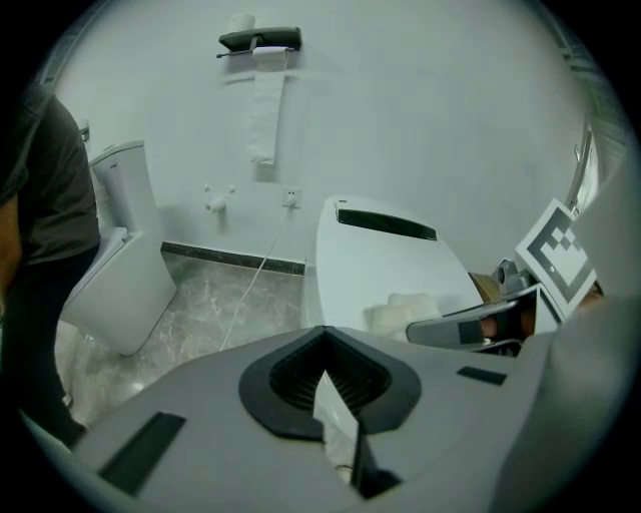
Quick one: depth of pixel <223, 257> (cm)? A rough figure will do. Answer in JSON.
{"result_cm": 82}

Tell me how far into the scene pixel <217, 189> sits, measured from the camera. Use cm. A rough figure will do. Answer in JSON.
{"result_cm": 59}

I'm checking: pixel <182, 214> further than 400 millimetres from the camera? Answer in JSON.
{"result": true}

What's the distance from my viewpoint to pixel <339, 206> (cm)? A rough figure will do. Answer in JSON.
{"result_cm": 36}

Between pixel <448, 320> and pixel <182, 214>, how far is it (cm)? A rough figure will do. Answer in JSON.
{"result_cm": 109}

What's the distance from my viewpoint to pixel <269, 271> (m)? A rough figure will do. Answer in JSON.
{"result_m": 0.86}

